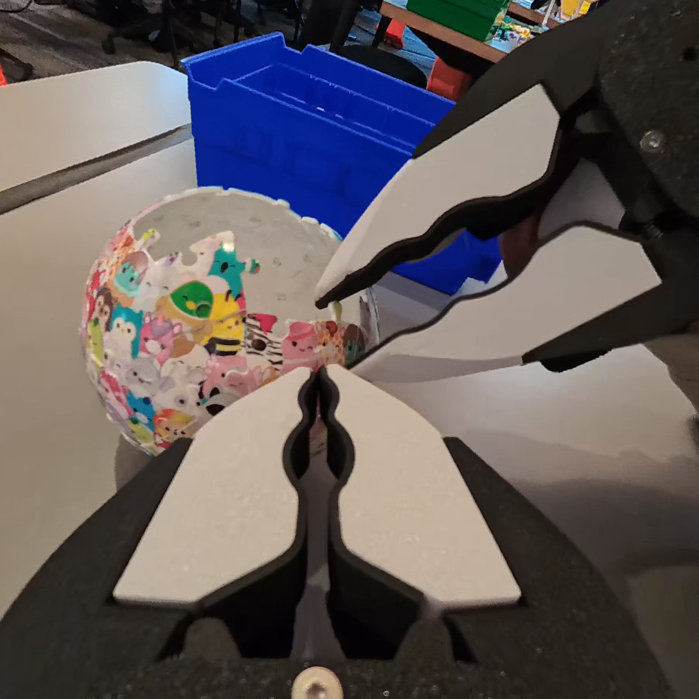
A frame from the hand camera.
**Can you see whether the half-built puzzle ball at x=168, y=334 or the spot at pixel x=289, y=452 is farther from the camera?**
the half-built puzzle ball at x=168, y=334

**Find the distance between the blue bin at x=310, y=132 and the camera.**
~0.354 m

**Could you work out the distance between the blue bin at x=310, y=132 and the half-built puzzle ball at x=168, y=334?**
~0.274 m

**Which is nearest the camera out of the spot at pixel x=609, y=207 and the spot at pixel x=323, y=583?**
the spot at pixel x=609, y=207

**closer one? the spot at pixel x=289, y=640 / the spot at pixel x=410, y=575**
the spot at pixel x=410, y=575

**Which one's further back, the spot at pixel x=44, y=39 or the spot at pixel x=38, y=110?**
the spot at pixel x=44, y=39

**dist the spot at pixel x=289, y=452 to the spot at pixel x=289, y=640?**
~0.133 m

